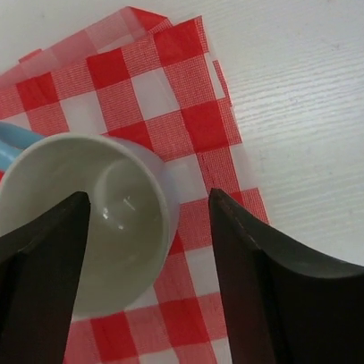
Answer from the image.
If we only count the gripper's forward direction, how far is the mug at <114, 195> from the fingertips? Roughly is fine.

Approx. 6 centimeters

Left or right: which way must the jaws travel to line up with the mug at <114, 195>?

Left

